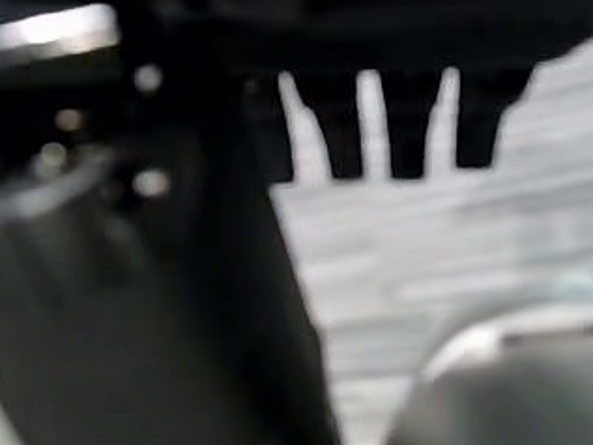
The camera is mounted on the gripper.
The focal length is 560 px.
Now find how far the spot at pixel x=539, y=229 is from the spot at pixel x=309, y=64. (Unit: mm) 521 millimetres
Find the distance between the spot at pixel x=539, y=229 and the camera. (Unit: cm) 53 centimetres
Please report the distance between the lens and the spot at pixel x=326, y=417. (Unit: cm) 10 centimetres
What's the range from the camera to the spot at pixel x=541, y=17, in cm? 6 centimetres
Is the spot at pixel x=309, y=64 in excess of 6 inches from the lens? No
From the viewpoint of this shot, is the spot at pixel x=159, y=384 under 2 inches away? No
